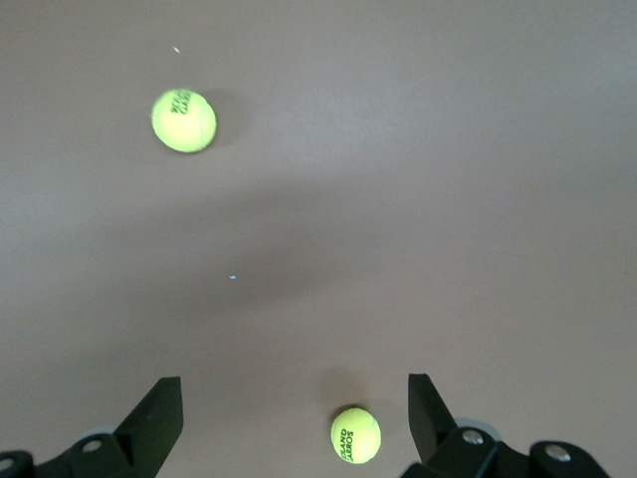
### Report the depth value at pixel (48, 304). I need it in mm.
504

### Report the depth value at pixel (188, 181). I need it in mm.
483

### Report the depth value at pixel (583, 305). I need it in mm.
550

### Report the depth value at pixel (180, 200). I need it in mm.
487

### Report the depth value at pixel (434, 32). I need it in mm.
463

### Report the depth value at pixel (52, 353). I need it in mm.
518

